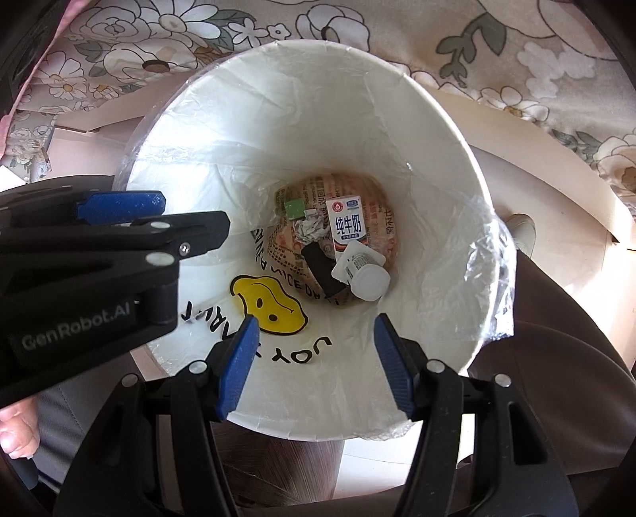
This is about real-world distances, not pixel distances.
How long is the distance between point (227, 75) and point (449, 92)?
5.42 inches

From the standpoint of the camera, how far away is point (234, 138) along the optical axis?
0.184 m

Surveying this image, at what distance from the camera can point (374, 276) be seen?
11.30 inches

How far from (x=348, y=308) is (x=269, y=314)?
0.103 metres

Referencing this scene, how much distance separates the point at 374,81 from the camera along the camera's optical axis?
103 mm

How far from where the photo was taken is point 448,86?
3.81 inches

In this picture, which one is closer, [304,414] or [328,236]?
[304,414]

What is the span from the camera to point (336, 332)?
0.245m

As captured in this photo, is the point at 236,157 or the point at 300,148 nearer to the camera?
the point at 236,157

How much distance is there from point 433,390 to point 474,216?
75mm

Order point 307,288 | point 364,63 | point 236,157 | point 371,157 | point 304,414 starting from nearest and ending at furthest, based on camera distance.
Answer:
point 364,63 → point 304,414 → point 236,157 → point 371,157 → point 307,288

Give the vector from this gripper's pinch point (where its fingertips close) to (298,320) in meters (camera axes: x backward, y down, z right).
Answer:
(-0.162, 0.037, -0.022)

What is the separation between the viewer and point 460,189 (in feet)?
0.320

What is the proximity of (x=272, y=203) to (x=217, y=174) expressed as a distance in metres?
0.132

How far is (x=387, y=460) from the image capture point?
0.593 metres

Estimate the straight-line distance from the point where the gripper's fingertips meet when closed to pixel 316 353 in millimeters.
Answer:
105

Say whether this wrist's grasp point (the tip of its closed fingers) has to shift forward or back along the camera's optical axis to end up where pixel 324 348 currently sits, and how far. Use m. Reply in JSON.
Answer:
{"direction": "forward", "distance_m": 0.094}

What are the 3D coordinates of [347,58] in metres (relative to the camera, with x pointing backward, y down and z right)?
(-0.097, -0.108, 0.017)

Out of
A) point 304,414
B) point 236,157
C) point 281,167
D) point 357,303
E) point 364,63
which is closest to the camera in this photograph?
point 364,63

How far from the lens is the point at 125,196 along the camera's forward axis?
10.1cm

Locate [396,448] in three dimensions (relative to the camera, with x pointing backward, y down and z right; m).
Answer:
(-0.581, 0.603, 0.259)

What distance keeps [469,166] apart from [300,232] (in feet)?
0.967

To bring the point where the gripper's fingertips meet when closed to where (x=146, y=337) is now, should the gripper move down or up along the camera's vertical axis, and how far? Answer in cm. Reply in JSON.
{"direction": "up", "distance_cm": 1.8}

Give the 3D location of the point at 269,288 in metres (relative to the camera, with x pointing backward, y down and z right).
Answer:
(-0.313, 0.036, -0.060)

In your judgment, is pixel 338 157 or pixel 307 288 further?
pixel 307 288

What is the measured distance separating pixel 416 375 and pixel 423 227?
0.456 feet

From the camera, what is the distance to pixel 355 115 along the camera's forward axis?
0.156 meters
